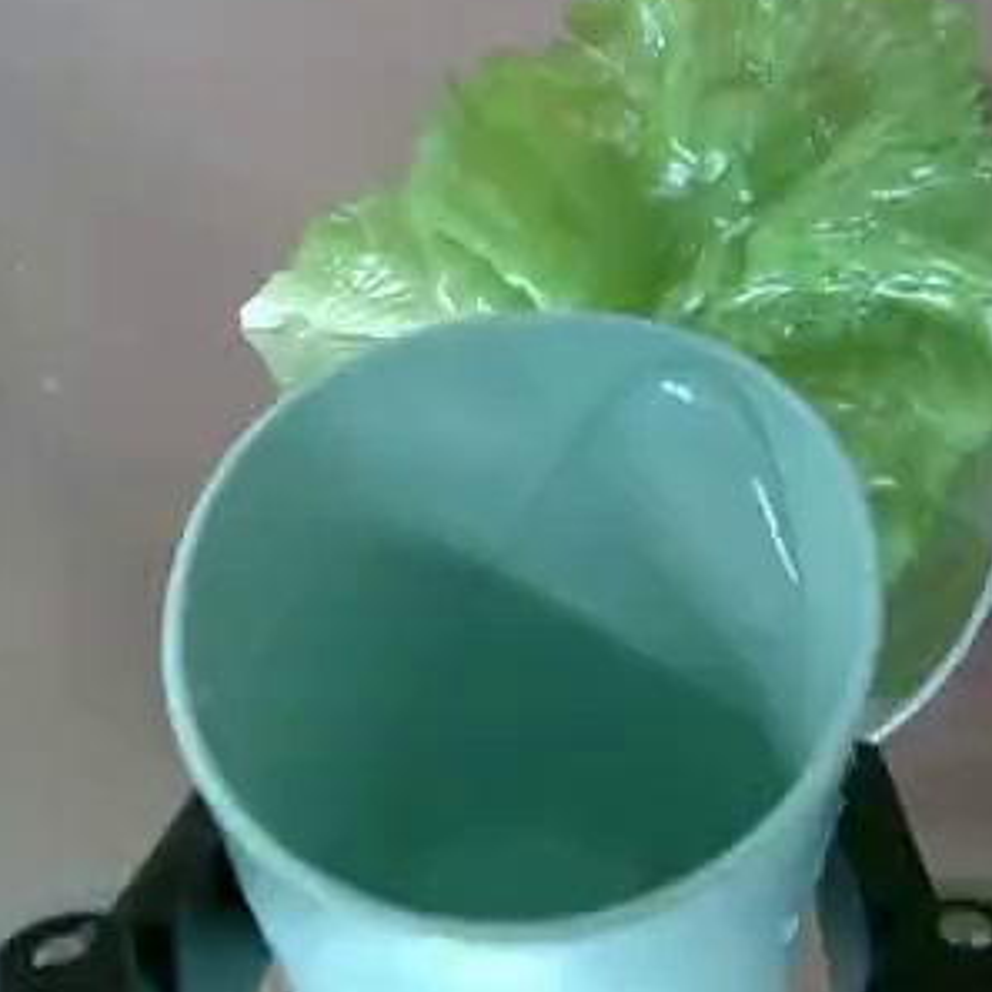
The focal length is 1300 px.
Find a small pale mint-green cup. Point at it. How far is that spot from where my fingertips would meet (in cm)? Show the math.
Where the fingertips would meet: at (558, 782), depth ≈ 15.6 cm
Small pale mint-green cup: at (526, 599), depth ≈ 15.6 cm
Forward = object depth - fingertip depth = 15.6 - 15.6 = 0.0 cm
Right of the fingertips ≈ -0.4 cm
Down from the fingertips ≈ -2.2 cm
Total distance = sqrt(forward^2 + right^2 + down^2) = sqrt(0.0^2 + (-0.4)^2 + (-2.2)^2) = 2.2 cm
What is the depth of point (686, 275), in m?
0.225
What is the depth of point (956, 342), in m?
0.195
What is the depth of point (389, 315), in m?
0.251
